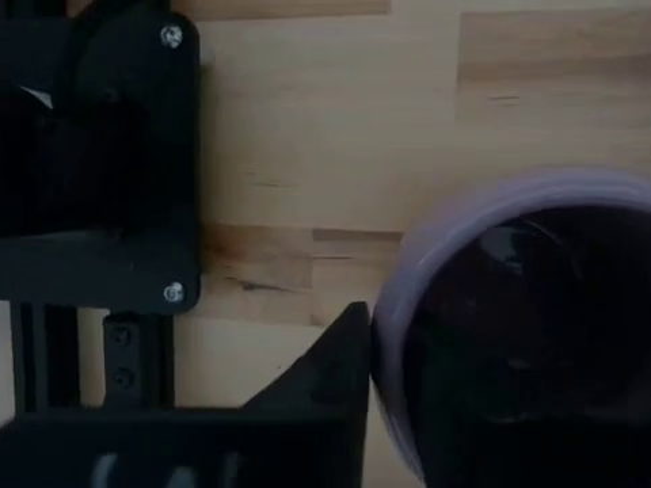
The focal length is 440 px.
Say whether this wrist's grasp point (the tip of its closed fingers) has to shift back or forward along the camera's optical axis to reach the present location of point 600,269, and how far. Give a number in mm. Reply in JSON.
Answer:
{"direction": "forward", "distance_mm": 43}

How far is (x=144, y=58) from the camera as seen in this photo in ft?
0.600

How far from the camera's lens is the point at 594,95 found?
6.61 inches

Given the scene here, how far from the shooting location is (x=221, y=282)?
8.47 inches

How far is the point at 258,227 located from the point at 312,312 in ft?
0.155

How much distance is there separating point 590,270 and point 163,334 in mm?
187

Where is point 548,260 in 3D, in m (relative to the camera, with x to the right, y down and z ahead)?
(0.087, 0.007, 0.166)

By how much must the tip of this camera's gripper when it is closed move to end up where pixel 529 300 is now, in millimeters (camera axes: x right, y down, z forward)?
(64, 2, 59)

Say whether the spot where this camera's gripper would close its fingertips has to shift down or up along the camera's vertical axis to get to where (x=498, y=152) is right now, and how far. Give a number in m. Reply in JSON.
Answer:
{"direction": "up", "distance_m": 0.058}

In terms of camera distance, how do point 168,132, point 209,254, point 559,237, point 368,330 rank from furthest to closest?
point 209,254, point 168,132, point 559,237, point 368,330

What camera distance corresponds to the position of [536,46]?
17.1 centimetres

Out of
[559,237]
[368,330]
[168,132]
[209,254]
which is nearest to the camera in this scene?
[368,330]

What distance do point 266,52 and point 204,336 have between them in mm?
138

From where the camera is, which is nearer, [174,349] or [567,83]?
[567,83]

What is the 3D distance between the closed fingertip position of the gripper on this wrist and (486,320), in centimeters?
7.9

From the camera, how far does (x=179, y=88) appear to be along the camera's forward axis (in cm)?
18.3

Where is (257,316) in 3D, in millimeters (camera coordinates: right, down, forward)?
(-33, 35, 213)

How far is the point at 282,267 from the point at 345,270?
0.030m

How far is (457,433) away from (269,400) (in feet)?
0.095

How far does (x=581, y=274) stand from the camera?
161 mm

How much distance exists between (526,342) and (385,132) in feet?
0.341

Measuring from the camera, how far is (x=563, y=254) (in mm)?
163

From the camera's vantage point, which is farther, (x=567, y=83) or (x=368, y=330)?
(x=567, y=83)

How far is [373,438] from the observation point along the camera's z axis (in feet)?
0.671

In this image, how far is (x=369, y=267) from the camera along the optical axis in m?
0.197

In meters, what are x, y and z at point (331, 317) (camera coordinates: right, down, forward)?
(0.003, 0.034, 0.204)

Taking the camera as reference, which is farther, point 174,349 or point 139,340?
point 174,349
